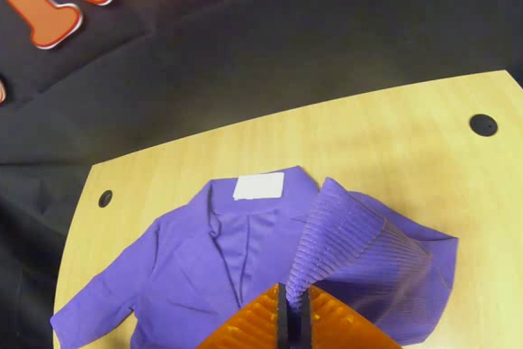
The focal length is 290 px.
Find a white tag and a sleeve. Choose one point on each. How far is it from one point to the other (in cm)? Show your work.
White tag: pixel (259, 187), depth ≈ 49.3 cm
Sleeve: pixel (99, 306), depth ≈ 43.6 cm
Difference in the image plane ≈ 43.3 cm
Depth difference = 49.3 − 43.6 = 5.7 cm
Total distance = √(difference in the image plane² + depth difference²) = √(43.3² + 5.7²) = 43.7 cm
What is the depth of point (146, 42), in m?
0.360
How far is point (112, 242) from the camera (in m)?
0.535
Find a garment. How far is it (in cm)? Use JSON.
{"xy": [211, 254], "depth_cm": 43.3}
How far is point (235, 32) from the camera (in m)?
0.369
